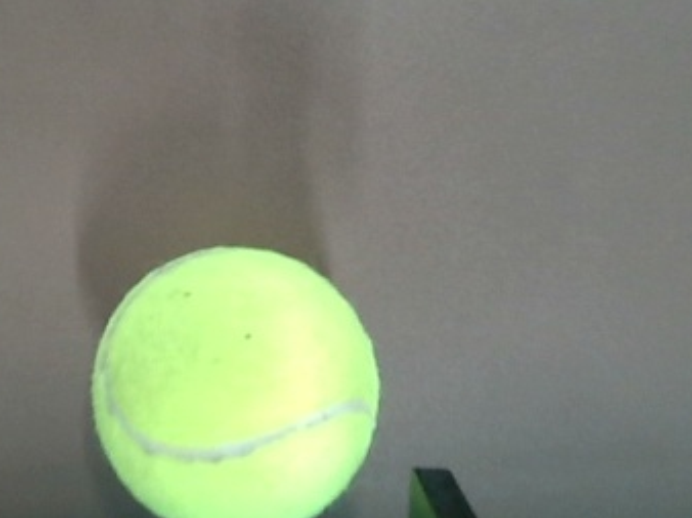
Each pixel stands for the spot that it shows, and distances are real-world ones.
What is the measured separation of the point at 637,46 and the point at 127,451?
164 millimetres

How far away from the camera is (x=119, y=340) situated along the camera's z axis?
161mm

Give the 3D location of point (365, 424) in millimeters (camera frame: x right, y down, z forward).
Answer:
(3, 34, 167)

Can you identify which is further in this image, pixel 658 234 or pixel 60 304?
pixel 658 234

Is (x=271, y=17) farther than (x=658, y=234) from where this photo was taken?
No

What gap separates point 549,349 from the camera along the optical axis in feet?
0.76

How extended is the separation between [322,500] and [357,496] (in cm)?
7.4

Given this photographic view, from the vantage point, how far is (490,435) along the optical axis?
9.27 inches

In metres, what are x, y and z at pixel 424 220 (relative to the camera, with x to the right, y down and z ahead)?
(0.021, -0.011, 0.218)

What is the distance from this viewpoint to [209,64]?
200 millimetres

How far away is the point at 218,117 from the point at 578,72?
9.6 centimetres

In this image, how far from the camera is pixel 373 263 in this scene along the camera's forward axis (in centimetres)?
21.9

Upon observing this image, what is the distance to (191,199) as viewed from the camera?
0.680 feet

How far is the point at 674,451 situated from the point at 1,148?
207mm

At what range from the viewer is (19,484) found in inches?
8.58

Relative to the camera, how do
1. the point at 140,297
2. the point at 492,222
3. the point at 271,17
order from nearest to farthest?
the point at 140,297, the point at 271,17, the point at 492,222

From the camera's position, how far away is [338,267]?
0.22 m

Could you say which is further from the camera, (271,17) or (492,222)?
(492,222)

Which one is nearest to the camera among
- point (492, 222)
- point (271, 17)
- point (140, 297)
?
point (140, 297)

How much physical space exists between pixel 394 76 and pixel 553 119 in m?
0.04

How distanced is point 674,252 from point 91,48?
0.17 meters

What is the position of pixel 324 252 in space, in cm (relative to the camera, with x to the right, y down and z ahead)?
(-0.6, -0.2, 21.6)

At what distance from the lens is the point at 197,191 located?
0.680 ft
